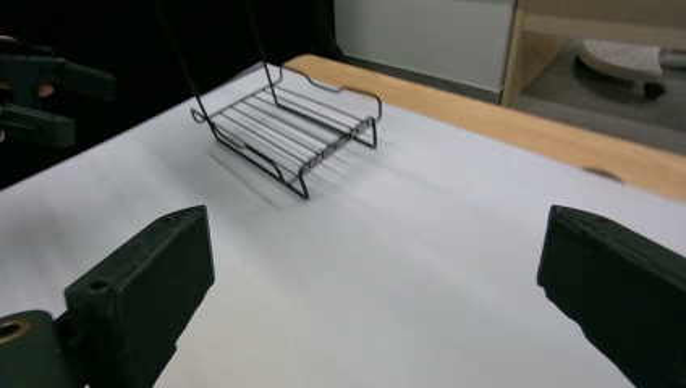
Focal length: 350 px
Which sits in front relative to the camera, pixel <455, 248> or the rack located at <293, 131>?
pixel <455, 248>
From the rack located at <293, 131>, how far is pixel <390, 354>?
31.0 cm
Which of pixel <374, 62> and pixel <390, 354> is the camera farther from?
pixel <374, 62>
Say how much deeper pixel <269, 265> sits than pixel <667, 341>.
25.0 cm
